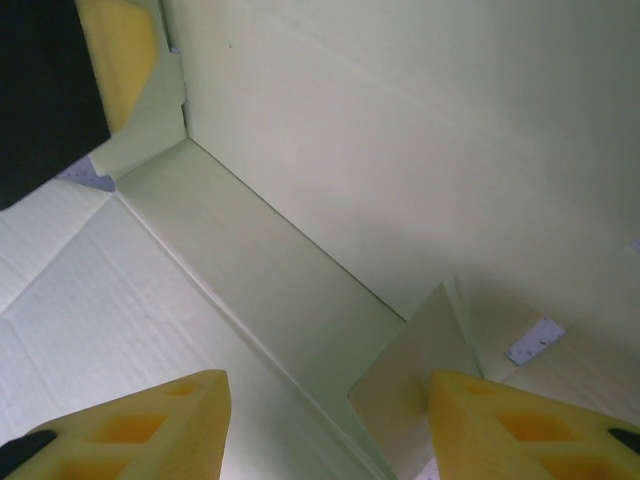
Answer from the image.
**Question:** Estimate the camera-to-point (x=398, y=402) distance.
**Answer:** roughly 0.090 m

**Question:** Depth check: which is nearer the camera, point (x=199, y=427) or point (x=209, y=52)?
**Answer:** point (x=199, y=427)

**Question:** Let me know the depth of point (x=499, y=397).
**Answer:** roughly 0.075 m

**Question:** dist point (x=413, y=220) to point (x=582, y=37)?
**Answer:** roughly 0.051 m

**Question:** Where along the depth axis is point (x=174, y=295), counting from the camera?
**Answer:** roughly 0.134 m

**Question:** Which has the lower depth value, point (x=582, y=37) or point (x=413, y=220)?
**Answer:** point (x=582, y=37)

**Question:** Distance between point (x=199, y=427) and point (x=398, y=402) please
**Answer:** roughly 0.044 m

